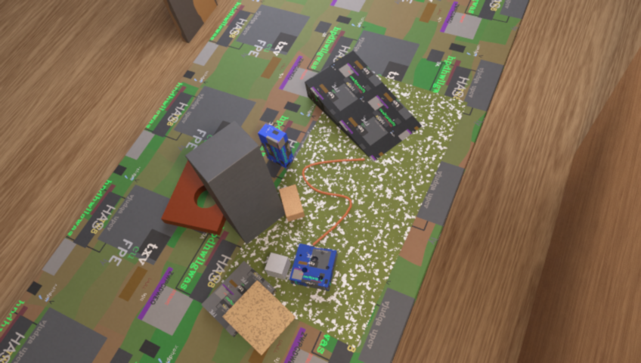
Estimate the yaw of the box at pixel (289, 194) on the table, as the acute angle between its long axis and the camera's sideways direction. ~74 deg
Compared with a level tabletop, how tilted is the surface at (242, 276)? ~0 deg
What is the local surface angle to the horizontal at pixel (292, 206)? ~0 deg
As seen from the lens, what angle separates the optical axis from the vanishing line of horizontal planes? ~60 deg
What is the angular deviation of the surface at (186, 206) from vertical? ~90 deg
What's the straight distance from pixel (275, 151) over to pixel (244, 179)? ~18.7cm
